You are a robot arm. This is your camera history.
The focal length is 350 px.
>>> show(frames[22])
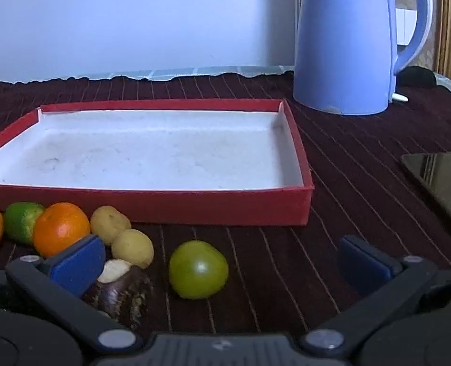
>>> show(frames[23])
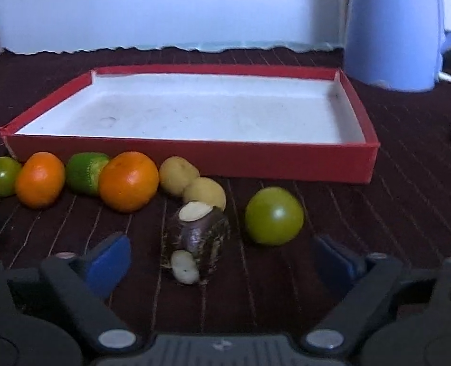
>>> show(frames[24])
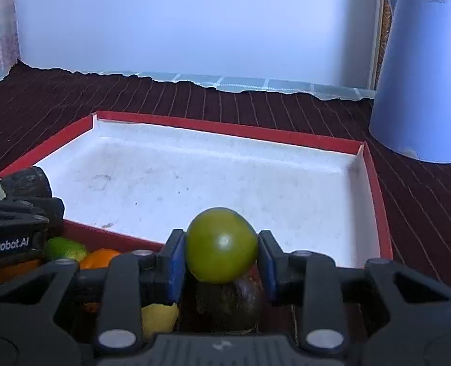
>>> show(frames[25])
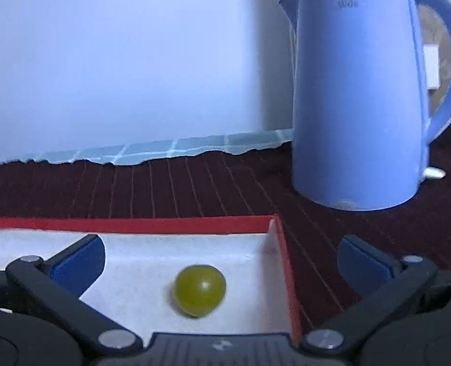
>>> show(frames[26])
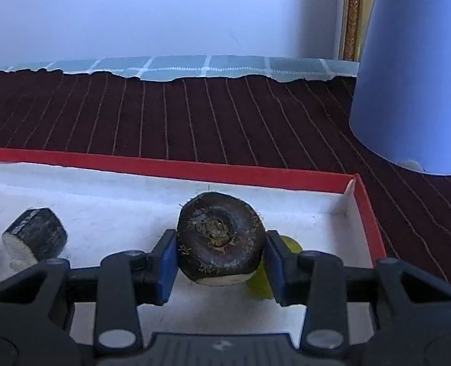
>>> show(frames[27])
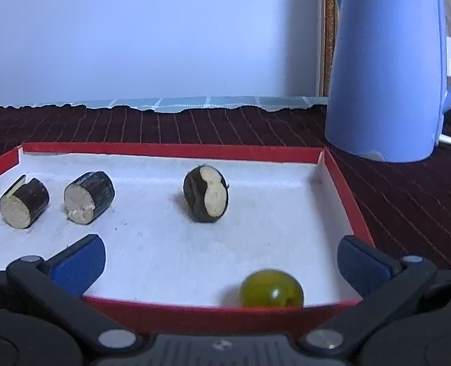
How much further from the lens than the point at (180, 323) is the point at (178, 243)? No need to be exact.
3 inches.
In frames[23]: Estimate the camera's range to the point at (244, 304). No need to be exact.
7 inches.
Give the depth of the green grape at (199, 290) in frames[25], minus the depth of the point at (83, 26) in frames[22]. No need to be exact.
-27 inches.
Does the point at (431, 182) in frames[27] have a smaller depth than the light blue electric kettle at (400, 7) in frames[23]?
Yep.
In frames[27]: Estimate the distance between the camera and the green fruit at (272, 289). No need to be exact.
7 inches.
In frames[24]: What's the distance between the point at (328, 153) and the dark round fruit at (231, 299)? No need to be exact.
9 inches.
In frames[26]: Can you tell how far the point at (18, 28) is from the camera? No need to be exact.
30 inches.
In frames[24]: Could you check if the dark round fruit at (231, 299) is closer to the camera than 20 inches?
Yep.
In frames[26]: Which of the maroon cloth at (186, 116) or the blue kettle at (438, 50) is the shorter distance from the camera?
The blue kettle.
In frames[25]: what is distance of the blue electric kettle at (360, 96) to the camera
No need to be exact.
12 inches.
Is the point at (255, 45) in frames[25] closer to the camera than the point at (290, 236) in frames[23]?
Nope.
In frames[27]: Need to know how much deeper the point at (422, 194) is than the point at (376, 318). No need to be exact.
9 inches.
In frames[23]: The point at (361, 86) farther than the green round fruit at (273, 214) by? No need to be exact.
10 inches.
